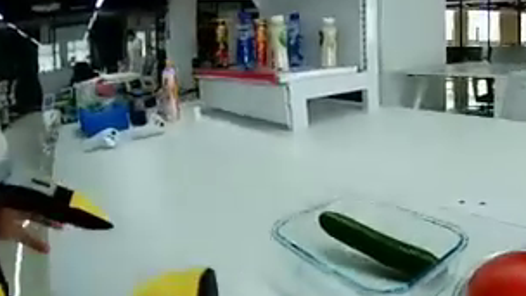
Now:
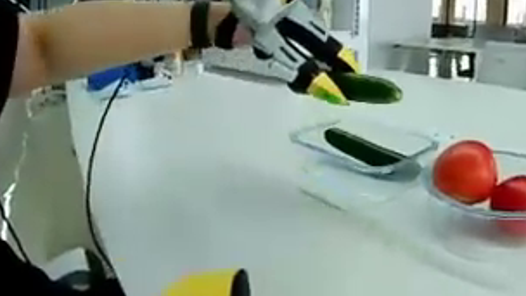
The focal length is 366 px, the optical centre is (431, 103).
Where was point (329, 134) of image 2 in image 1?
[326, 221]
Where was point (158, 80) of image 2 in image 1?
[149, 127]
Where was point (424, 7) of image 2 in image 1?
[437, 33]
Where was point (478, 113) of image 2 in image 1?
[506, 161]
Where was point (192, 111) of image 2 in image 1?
[179, 170]
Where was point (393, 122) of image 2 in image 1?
[408, 182]
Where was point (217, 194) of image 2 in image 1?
out of view
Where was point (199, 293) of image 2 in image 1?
on the gripper
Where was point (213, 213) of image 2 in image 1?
out of view
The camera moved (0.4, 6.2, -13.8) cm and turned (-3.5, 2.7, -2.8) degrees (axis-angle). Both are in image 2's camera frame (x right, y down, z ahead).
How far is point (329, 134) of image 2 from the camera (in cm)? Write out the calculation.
Match in image 1: (326, 221)
Lens distortion: too large to triangulate
Depth ≈ 55.1 cm
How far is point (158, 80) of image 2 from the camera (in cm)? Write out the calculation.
Match in image 1: (149, 127)
Lens distortion: too large to triangulate
Depth ≈ 101.6 cm
